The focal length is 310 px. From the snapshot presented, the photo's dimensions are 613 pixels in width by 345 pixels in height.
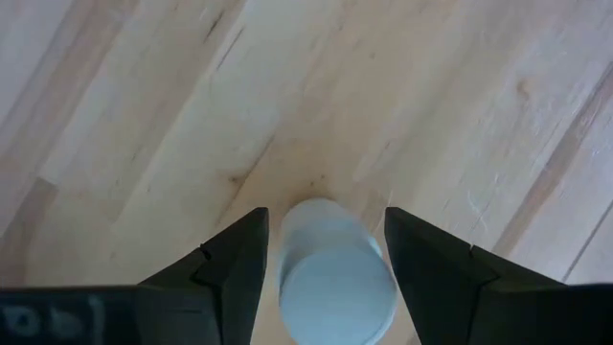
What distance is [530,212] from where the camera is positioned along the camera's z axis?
16.5cm

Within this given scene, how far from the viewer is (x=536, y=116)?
162 mm

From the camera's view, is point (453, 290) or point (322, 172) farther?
point (322, 172)

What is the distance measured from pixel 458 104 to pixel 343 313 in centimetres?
12.4

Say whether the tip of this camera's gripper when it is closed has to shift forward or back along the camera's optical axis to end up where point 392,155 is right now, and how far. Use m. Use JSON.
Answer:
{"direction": "forward", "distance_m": 0.051}

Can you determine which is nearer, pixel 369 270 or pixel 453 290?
pixel 453 290

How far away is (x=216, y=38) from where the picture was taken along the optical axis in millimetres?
153

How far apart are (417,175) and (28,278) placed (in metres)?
0.21

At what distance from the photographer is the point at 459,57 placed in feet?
0.52

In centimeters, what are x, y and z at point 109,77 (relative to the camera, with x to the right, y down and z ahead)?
(-9.5, -4.6, 15.2)

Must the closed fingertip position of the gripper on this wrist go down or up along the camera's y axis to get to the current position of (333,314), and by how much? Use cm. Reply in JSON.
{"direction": "down", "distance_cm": 2.3}

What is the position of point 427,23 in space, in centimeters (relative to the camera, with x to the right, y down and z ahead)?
(6.3, -7.5, 15.6)

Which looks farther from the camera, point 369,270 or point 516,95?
point 516,95

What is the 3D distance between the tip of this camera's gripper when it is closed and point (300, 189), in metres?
0.05

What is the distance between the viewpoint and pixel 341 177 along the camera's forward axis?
0.16m

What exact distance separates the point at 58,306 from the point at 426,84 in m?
0.17

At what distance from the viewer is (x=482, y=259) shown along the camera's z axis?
6.7cm

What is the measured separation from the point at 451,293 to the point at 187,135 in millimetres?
134

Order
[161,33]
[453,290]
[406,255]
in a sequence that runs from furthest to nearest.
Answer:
[161,33] > [406,255] > [453,290]

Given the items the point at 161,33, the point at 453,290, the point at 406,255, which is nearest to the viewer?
the point at 453,290

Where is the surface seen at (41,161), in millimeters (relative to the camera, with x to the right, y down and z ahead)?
(-130, -5, 153)

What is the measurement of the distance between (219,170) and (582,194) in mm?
193

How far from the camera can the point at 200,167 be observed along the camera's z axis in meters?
0.16

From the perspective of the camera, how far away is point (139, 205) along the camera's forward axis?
157mm

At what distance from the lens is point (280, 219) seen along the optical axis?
160 millimetres

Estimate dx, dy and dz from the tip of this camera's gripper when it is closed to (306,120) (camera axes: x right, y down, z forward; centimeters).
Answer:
(-0.9, -4.4, 4.8)

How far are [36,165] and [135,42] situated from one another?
78 mm
